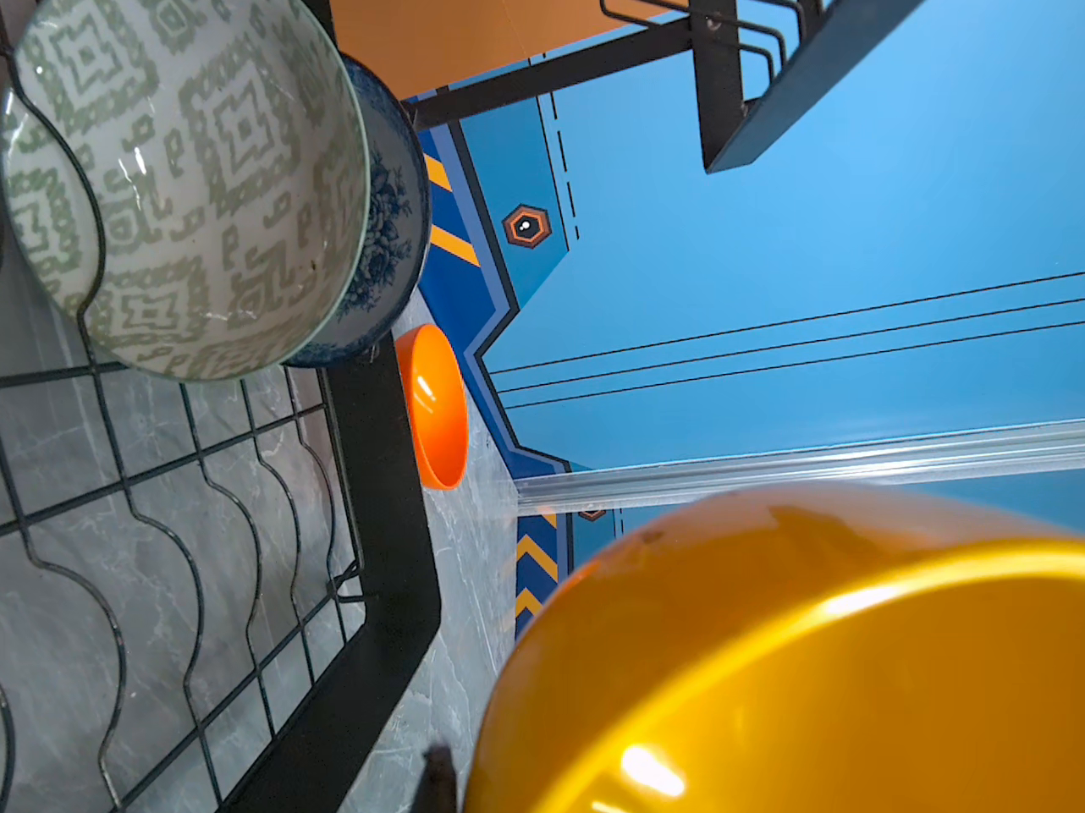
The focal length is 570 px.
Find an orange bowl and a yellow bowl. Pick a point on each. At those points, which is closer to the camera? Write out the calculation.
Orange bowl: pixel (432, 384), depth ≈ 44.2 cm
Yellow bowl: pixel (845, 793), depth ≈ 11.9 cm
Comparison: 11.9 < 44.2
Answer: yellow bowl
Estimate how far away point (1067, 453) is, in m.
0.718
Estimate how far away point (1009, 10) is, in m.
0.382
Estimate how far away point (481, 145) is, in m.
0.478
